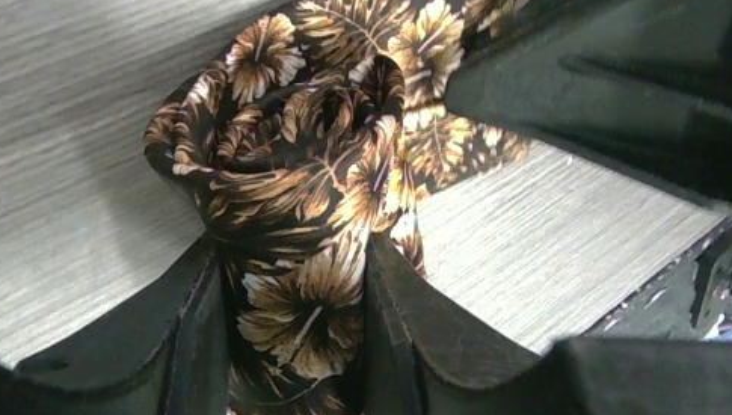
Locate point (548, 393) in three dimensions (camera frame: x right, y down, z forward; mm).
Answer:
(10, 10, 38)

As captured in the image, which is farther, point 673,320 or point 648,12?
point 673,320

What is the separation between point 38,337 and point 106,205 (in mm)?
38

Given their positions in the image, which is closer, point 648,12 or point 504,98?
point 648,12

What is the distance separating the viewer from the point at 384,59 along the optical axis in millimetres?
144

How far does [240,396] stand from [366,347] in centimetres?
4.6

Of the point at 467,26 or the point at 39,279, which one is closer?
the point at 39,279

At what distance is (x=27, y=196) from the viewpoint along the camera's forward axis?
138mm

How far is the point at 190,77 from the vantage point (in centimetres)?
15.0

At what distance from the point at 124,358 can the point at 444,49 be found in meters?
0.137

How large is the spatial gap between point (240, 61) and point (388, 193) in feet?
0.151

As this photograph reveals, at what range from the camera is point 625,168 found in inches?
6.91

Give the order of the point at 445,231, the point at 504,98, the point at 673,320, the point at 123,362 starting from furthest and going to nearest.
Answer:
the point at 673,320, the point at 445,231, the point at 504,98, the point at 123,362

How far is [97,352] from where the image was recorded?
0.074m

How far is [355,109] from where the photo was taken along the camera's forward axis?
0.448ft

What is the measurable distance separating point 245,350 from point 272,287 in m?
0.015

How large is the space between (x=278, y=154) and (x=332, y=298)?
1.13 inches

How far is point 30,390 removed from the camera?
4.0 centimetres

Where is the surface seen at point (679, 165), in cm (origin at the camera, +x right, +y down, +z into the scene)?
(7.9, -1.1, 17.3)

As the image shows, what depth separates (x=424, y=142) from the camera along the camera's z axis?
0.639 ft

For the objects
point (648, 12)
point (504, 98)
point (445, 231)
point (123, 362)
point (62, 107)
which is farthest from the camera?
point (445, 231)

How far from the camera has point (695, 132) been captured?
16.8cm

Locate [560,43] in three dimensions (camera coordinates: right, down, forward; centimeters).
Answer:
(4.9, -4.2, 16.6)
